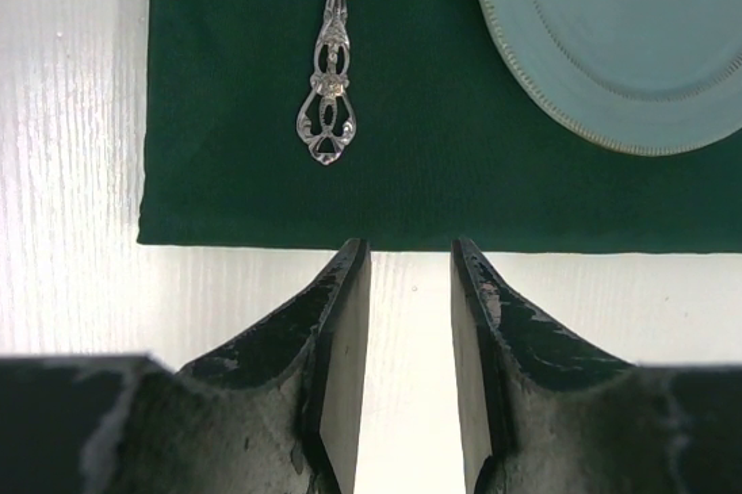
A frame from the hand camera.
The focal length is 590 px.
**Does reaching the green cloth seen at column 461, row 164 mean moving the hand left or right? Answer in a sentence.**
To grasp the green cloth seen at column 461, row 164, the jaws have to slide right.

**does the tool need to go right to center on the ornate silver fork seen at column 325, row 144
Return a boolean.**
False

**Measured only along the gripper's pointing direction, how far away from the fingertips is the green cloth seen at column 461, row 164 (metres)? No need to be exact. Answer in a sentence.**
The axial distance from the jaws to the green cloth seen at column 461, row 164 is 0.10 metres.

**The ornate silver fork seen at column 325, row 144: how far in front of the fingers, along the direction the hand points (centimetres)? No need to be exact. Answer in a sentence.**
The remaining forward travel before the fingers are even with the ornate silver fork seen at column 325, row 144 is 9 centimetres.

